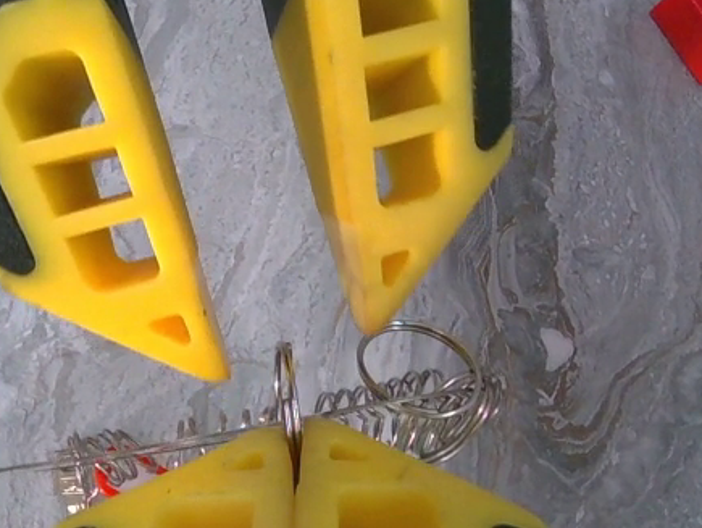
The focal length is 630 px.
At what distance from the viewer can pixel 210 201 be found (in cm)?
31.0

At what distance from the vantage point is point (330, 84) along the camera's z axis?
0.274 feet

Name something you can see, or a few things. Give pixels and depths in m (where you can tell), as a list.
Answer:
- keyring (288, 393)
- red key tag (100, 477): 0.260 m

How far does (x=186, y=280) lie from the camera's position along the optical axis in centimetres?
8.9

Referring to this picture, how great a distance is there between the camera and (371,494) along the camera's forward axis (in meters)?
0.074

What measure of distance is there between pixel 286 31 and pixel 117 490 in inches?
8.82

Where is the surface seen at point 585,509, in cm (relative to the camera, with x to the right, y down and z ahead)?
(10.9, 11.4, 31.5)

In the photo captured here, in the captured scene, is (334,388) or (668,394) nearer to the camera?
(334,388)

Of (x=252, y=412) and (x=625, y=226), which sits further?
(x=625, y=226)

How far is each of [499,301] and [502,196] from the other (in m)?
0.060

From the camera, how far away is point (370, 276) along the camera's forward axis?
9.7 centimetres

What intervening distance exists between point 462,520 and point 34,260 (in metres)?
0.062

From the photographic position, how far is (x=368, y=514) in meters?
0.075

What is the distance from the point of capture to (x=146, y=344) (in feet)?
0.302

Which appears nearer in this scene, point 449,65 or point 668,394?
point 449,65

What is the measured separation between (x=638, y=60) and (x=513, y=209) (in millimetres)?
149

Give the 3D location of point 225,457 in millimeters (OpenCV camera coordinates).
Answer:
(-16, 25, 81)

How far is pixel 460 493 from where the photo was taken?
0.073 meters
